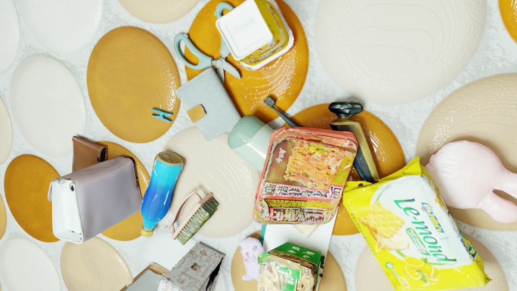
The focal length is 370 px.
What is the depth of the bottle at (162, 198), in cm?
86.5
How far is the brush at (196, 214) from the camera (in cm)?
84.8
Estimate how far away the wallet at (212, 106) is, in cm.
77.1
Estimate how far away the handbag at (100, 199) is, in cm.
84.3
